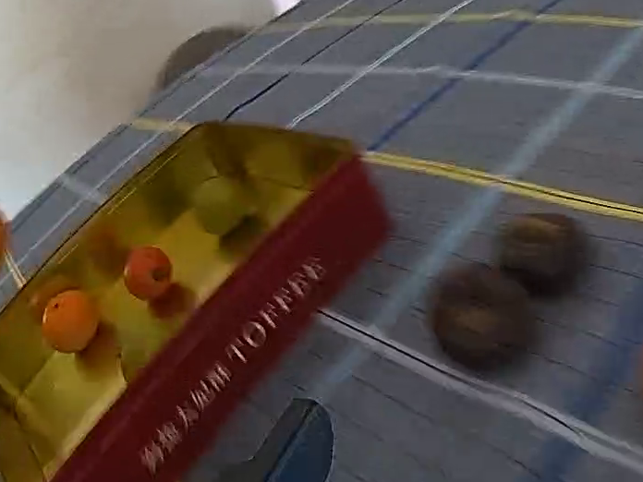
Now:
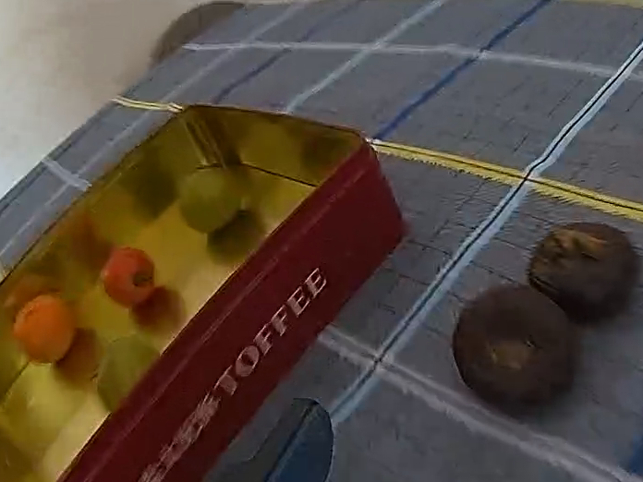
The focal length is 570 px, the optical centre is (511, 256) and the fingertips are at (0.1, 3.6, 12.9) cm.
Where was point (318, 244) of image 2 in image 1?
[315, 236]
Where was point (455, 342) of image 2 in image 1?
[435, 317]
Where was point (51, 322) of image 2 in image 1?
[75, 316]
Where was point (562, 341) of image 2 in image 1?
[521, 311]
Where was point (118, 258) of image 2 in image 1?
[138, 257]
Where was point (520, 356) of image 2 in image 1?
[486, 326]
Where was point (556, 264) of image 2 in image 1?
[516, 247]
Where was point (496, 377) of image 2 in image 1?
[466, 343]
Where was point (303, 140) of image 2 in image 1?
[303, 152]
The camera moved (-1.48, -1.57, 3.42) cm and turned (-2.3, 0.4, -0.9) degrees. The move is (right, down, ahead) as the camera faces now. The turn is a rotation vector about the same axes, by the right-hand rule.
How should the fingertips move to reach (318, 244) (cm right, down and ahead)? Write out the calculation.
Same point in image 1: (315, 236)
Lens distortion: small
Without the rotation = (315, 236) rotated by (2.3, -0.4, 0.9) degrees = (311, 210)
Shift in y = 210 - 244 = -34 px
Pixels from centre = 210 - 256 = -46 px
Depth = (focal length * move down - pixels from centre * move ahead) / shift = (570 * (-1.57) - (-46) * 3.42) / (-34) = (-894.9 - (-157.32)) / (-34) = -737.58 / (-34) = 21.7 cm
Right of the camera: about -7.7 cm
Down from the camera: about -0.5 cm
Offset = (right, down, depth) - fingertips = (-7.7, -0.5, 21.7) - (0.1, 3.6, 12.9) = (-7.8, -4.1, 8.8) cm
Between the fingers? no
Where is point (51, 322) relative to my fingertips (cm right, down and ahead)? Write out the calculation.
Same point in image 1: (75, 316)
Lens distortion: too large to triangulate
Depth by eye: about 22.7 cm
Right of the camera: about -24.4 cm
Down from the camera: about 3.5 cm
Offset = (right, down, depth) - fingertips = (-24.4, 3.5, 22.7) - (0.1, 3.6, 12.9) = (-24.5, -0.1, 9.8) cm
Between the fingers? no
